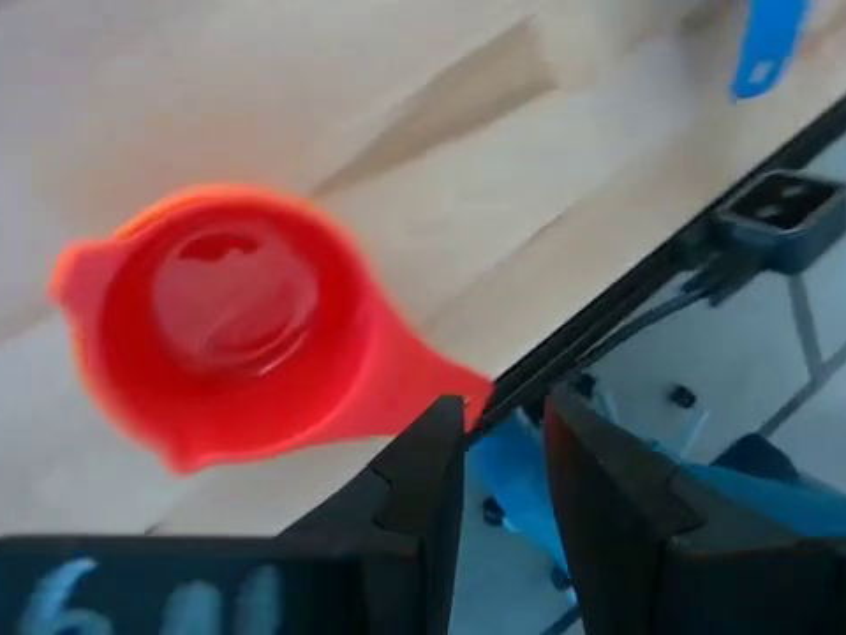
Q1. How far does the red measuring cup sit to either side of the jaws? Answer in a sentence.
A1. Lining my fingers up with the red measuring cup takes a sideways move of 8.7 cm left.

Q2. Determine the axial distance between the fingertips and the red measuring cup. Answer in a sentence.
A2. The red measuring cup lies ahead of the gripper tips, along the gripper axis, by 9.7 cm.

